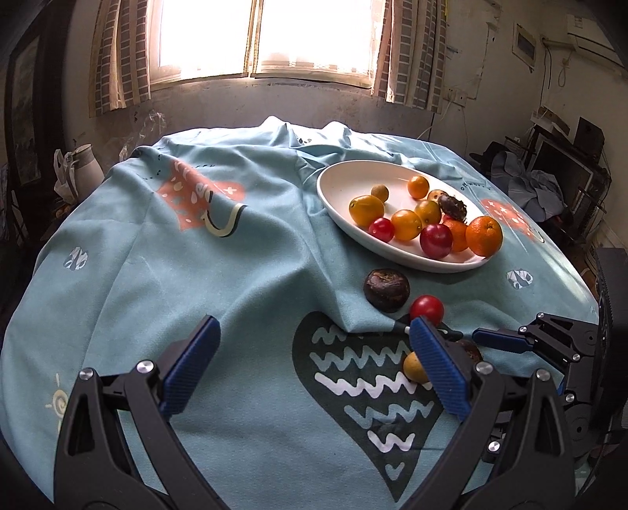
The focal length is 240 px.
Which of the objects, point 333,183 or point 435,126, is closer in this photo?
point 333,183

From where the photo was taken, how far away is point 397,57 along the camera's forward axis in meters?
0.656

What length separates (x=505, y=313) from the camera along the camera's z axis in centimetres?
20.2

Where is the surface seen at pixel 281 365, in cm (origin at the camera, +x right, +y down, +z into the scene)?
(-2.3, 8.2, 15.5)

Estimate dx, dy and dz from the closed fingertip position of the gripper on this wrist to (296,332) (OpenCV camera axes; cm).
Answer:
(-1.3, 2.8, 4.3)

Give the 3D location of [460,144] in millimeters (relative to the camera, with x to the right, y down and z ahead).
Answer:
(833, -591, 1097)

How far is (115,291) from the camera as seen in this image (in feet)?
0.544

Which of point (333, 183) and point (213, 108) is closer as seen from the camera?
point (333, 183)

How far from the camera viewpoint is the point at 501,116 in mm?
963

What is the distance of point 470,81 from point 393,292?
139.8 centimetres

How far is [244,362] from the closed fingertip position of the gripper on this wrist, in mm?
68

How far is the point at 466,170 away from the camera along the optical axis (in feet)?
1.627

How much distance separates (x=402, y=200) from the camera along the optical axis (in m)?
0.350

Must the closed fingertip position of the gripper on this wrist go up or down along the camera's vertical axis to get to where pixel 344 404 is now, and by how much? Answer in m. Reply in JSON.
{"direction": "down", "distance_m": 0.070}

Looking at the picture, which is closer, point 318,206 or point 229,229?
point 229,229

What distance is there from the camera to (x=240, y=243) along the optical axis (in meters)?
0.229

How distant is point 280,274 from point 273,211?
0.115 meters

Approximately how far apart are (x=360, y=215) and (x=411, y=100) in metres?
0.861

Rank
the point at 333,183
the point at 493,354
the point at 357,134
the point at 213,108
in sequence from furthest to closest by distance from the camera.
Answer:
the point at 213,108
the point at 357,134
the point at 333,183
the point at 493,354

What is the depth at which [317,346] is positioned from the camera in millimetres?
171

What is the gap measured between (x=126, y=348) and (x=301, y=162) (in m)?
0.337

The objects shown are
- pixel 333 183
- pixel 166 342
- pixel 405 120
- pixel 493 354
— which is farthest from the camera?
pixel 405 120

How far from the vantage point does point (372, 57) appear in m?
0.793

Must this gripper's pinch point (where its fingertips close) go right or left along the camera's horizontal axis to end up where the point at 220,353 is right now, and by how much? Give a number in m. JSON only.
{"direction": "left", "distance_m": 0.063}

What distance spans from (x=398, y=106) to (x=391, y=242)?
104.1 cm

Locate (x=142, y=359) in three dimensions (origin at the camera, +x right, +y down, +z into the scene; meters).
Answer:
(-0.123, 0.079, 0.127)

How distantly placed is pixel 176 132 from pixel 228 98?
294 millimetres
